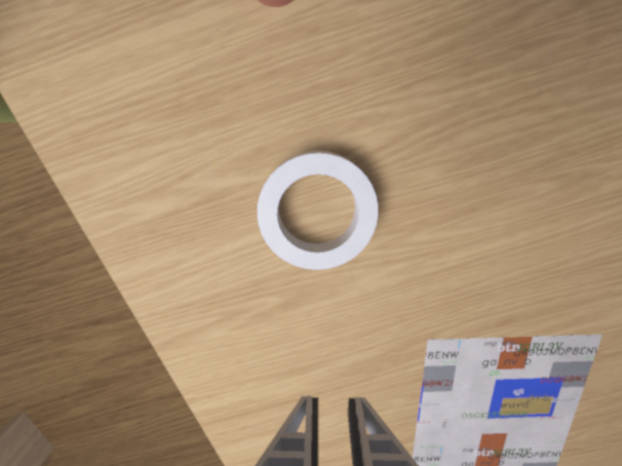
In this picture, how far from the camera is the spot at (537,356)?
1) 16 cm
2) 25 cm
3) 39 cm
3
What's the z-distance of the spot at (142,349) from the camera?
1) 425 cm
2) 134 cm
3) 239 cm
2
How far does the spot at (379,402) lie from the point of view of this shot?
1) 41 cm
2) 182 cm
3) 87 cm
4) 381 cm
1
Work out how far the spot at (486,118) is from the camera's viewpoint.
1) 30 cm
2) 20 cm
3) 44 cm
1
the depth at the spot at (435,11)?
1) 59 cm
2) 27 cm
2
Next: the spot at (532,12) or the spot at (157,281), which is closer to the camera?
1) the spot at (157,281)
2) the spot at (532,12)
2
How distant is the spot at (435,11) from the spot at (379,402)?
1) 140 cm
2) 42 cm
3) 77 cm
2
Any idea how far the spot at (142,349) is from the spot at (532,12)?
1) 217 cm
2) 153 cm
2
